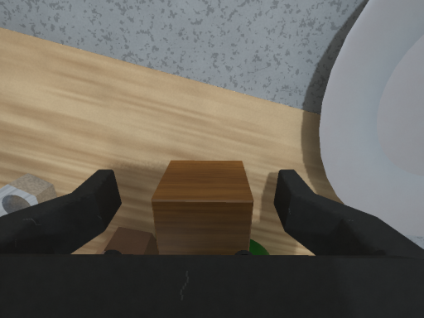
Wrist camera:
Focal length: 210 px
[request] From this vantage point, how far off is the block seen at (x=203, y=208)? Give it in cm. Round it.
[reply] 8
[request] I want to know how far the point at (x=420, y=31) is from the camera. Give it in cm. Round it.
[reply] 9
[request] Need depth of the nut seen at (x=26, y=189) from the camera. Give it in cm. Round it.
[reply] 11
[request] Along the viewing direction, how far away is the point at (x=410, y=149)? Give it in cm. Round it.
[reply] 11
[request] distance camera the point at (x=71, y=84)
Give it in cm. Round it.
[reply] 10
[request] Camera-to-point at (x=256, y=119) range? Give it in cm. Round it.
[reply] 11
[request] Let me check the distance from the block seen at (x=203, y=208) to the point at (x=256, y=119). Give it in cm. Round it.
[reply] 6
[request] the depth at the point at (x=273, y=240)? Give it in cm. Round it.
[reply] 14
